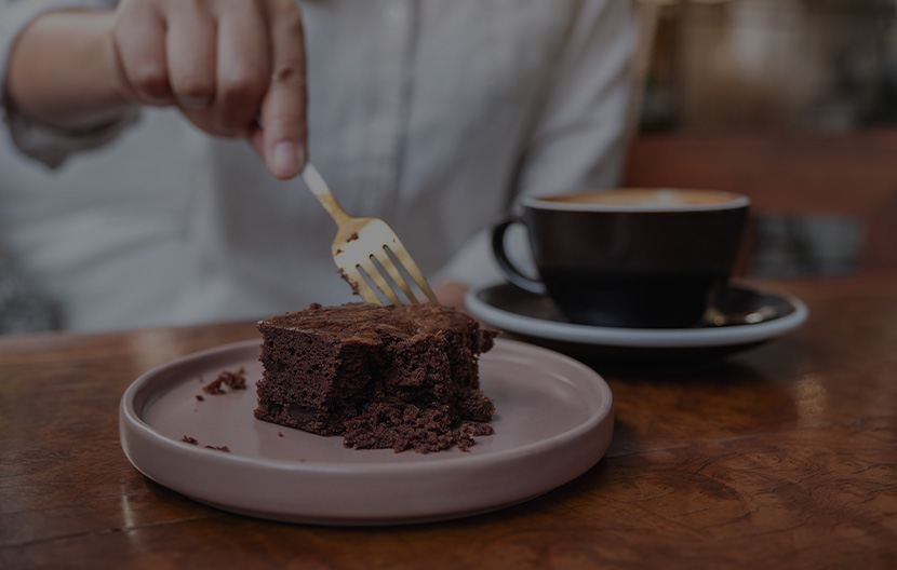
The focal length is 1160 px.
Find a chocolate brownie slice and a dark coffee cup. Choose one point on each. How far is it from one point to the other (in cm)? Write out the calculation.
Chocolate brownie slice: pixel (376, 375), depth ≈ 43.0 cm
Dark coffee cup: pixel (630, 253), depth ≈ 50.3 cm
Difference across the image ≈ 11.6 cm
Depth difference = 50.3 - 43.0 = 7.3 cm
Total distance = √(difference across the image² + depth difference²) = √(11.6² + 7.3²) = 13.7 cm
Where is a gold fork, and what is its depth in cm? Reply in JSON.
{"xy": [367, 249], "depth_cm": 49.6}
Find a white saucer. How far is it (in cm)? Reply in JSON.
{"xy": [627, 341], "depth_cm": 48.4}
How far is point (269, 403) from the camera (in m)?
0.421
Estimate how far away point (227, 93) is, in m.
0.549
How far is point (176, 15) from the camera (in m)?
0.551
